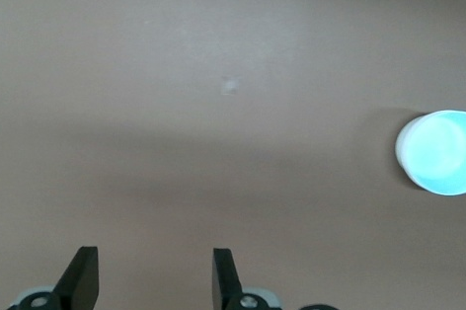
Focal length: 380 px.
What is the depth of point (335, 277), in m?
0.612
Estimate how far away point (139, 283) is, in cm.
63.8
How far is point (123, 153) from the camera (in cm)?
61.6
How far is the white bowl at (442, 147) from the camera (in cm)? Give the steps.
Actual size ≈ 11.9 cm
Edges: (443, 111), (443, 194)
Size in the image = 194 - 111 = 83 px
Depth = focal length × actual size / size in the image = 380 × 11.9 / 83 = 54.5 cm
